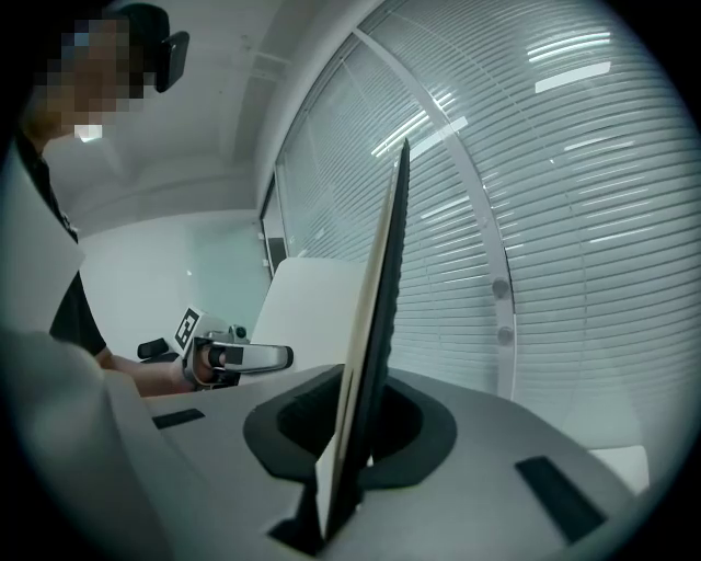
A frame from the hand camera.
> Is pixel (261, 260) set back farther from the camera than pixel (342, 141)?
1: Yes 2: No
1
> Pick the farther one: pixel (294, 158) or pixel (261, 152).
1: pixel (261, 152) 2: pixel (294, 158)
1
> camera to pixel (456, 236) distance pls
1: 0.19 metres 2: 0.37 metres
2
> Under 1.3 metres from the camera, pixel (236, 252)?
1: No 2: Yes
1
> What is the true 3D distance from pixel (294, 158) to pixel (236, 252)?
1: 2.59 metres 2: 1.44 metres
2
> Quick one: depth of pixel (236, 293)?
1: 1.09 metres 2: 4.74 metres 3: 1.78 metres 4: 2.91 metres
3
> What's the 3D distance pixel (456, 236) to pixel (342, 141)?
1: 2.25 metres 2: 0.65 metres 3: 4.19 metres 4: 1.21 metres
2
